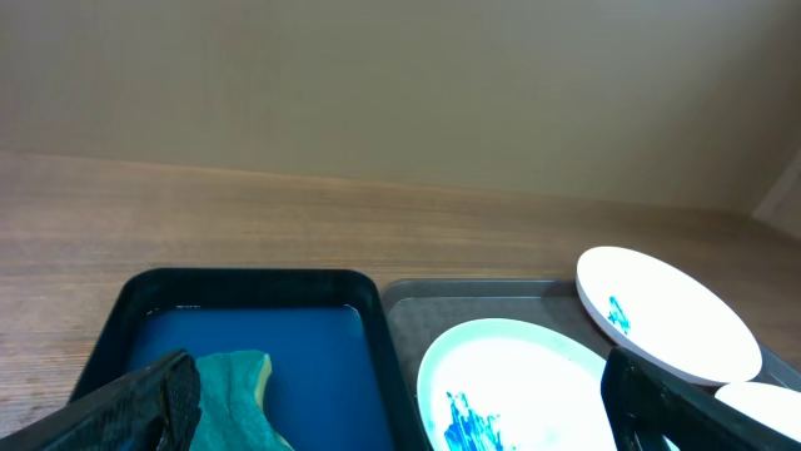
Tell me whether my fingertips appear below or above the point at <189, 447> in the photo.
Above.
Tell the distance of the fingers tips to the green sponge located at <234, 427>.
About 0.180 metres.
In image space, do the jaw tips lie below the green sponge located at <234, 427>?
No.
